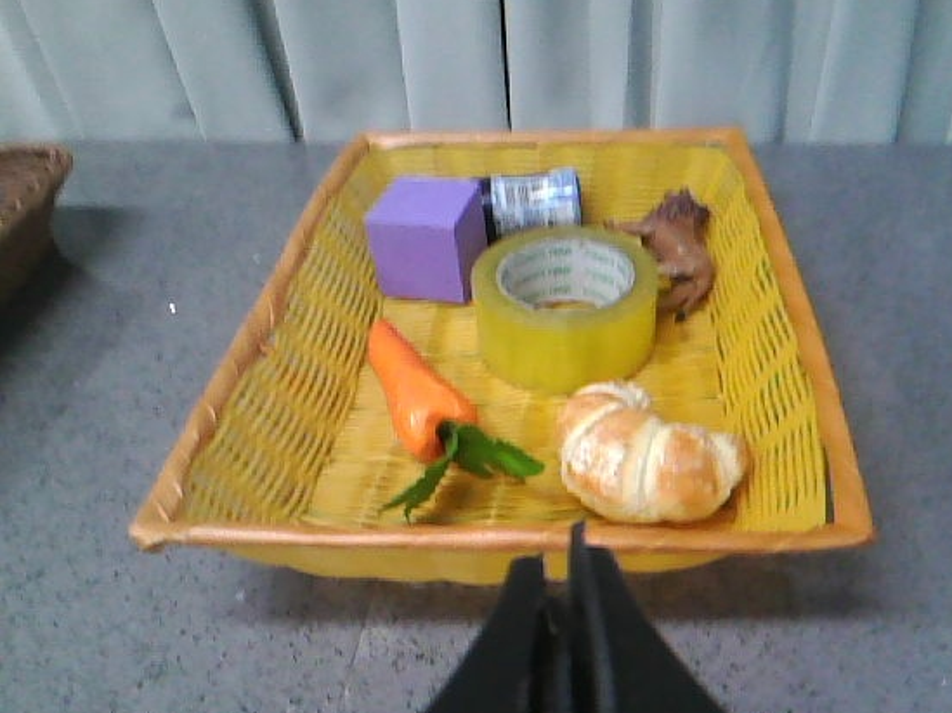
The gripper needs to line up with the purple box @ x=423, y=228; what side-to-side move does that take in centimetres? Digits only. Use signs: + is left. -> 8
Along the line the hand is pointing, how far ahead of the fingertips does the purple box lie in centimetres? Digits only. -> 42
How far must the arm move sideways so the gripper is aligned with the croissant in centimetres? Digits only. Use signs: + is left. -> -3
How big is the sideways gap from the hand to the carrot @ x=439, y=432, and which way in centimetres? Digits only. Count left as positive. -> 6
Still short of the carrot @ x=439, y=432 after the jaws advance 10 cm straight ahead? (Y/N) -> Y
